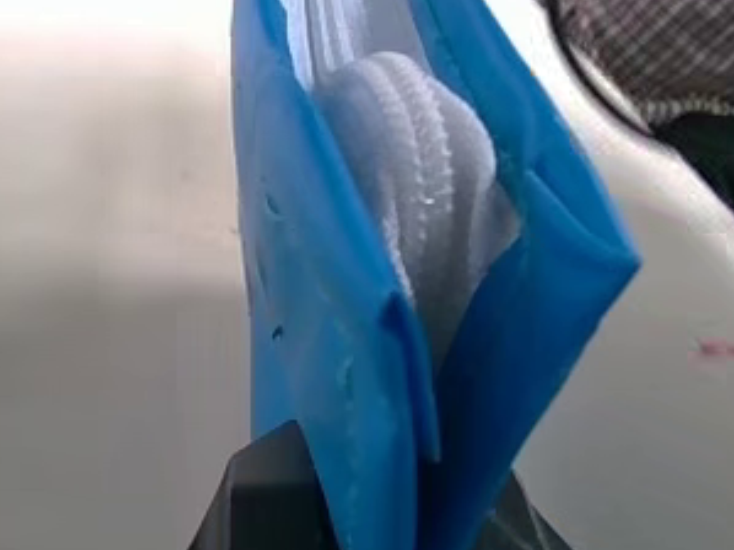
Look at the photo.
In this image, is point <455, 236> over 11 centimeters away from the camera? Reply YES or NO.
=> NO
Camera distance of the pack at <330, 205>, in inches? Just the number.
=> 2.8
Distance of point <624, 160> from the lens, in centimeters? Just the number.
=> 37.1
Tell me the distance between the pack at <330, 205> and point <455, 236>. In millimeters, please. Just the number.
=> 10
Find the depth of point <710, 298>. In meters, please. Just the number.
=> 0.285
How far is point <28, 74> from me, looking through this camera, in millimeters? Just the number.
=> 355
